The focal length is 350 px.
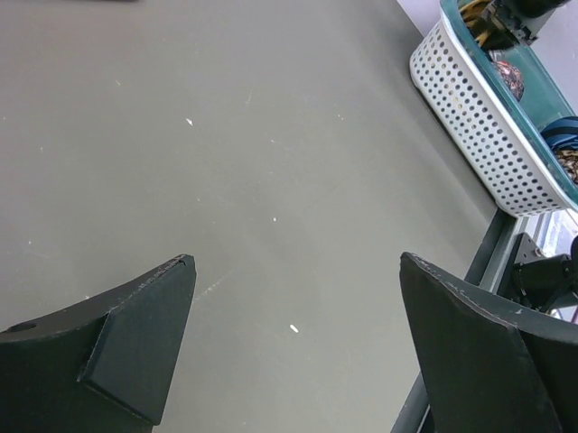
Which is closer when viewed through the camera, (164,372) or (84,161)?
(164,372)

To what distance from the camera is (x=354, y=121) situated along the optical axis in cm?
41.4

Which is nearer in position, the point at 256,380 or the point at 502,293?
the point at 256,380

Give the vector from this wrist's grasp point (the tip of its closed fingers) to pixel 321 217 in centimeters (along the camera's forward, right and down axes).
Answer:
(18.0, 2.5, -1.8)

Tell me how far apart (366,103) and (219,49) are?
0.19 meters

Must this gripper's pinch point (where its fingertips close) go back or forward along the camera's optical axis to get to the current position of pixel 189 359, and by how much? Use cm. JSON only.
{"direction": "forward", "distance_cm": 7.3}

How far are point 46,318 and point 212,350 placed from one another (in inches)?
6.42

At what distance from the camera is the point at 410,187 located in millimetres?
426

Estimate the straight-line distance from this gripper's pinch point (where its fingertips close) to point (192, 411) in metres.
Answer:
0.13

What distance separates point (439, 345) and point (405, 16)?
657mm

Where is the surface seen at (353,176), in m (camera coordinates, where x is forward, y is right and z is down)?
(0.376, 0.064, -0.043)

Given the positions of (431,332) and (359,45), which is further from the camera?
(359,45)

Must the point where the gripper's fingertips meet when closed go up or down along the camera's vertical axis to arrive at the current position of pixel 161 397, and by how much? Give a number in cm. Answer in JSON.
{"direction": "down", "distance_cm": 4.0}

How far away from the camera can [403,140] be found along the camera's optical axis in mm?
456

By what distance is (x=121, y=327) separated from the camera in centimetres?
9.0

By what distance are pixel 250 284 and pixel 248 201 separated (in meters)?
0.07

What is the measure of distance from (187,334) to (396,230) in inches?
9.65

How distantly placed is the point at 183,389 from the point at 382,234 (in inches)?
9.33

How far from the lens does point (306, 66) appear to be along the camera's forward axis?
40.4 cm

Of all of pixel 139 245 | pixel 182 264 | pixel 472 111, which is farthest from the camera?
pixel 472 111

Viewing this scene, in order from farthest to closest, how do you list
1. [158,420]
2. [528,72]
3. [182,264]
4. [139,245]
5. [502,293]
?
[528,72], [502,293], [139,245], [182,264], [158,420]

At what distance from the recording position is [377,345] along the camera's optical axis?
0.31m

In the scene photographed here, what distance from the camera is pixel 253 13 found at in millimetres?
387

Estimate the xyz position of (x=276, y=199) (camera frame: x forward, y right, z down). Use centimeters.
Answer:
(30.9, -1.5, -1.5)

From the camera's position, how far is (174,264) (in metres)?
0.13

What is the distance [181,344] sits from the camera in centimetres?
22.4

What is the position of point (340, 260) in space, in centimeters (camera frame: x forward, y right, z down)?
(32.2, 4.3, 3.9)
